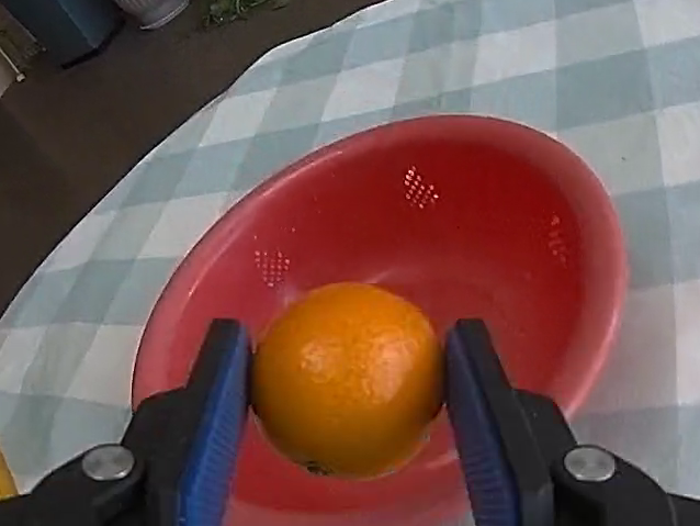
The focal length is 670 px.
### vertically in the picture, does the red bowl near x=466, y=215 go down or up to reach the large orange near x=345, y=373?
down

### To bring the red bowl near x=466, y=215 to the large orange near x=345, y=373, is the motion to the right or to the left in the image?
left

### Is the large orange near x=345, y=373 wider than a width of 2 cm?
yes

### depth check: moving the red bowl near x=466, y=215 to the large orange near x=345, y=373, does it go closer to the camera or farther from it?
closer

